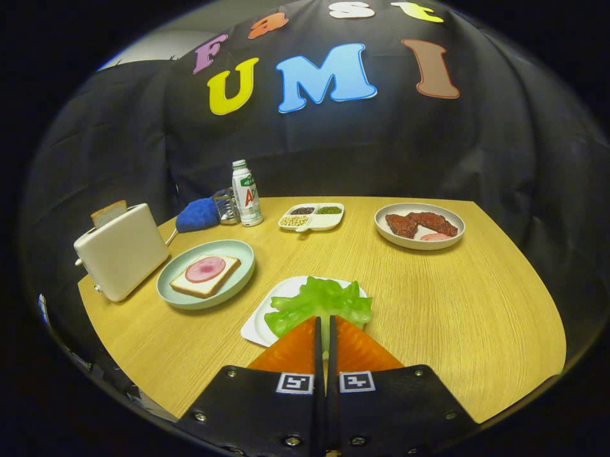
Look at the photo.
viewer distance to the point at <410, 238>: 357 mm
the point at <275, 233> z distance from camera: 512 mm
range to the point at <208, 273>: 337 mm
the point at <246, 172> z-depth: 524 mm
